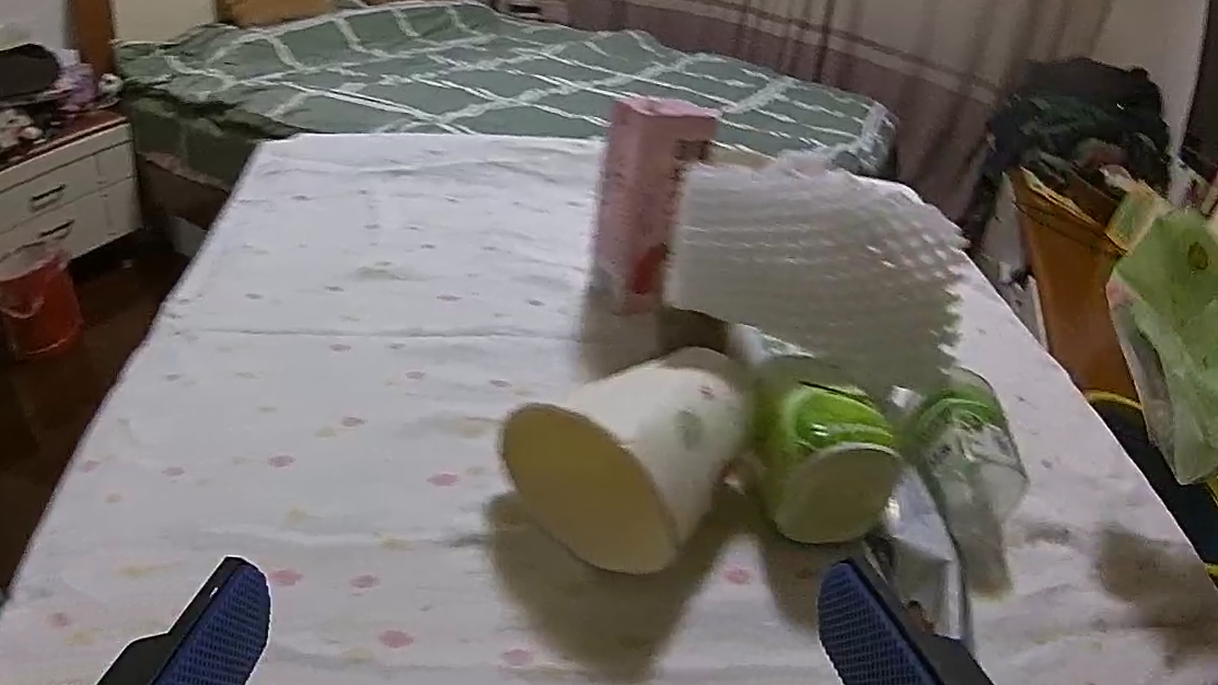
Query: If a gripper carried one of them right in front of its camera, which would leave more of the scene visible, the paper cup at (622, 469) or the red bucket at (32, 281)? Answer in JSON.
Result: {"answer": "the paper cup"}
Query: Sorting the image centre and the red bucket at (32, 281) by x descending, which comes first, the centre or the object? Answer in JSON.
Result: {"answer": "the centre"}
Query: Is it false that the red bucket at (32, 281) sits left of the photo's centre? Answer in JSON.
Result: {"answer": "no"}
